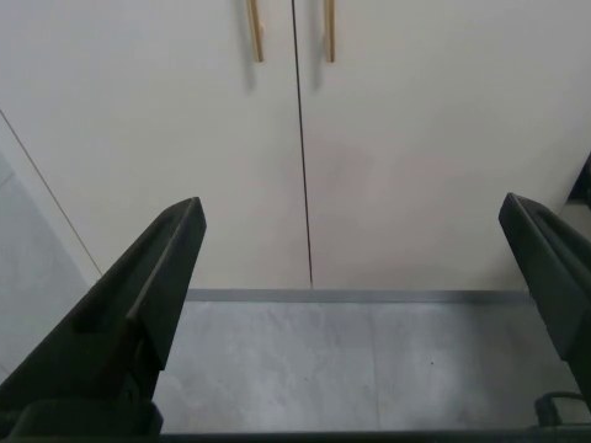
<question>Is pixel (x=355, y=19) or is pixel (x=234, y=313) the farther one from the camera?</question>
<answer>pixel (x=234, y=313)</answer>
<question>Give me the range from the camera to pixel (x=86, y=236).</question>
<answer>0.723 meters</answer>
<question>distance from camera to pixel (x=254, y=209)?</question>
<answer>0.661 meters</answer>
<question>depth from camera for pixel (x=233, y=97)</question>
<answer>0.527 meters</answer>
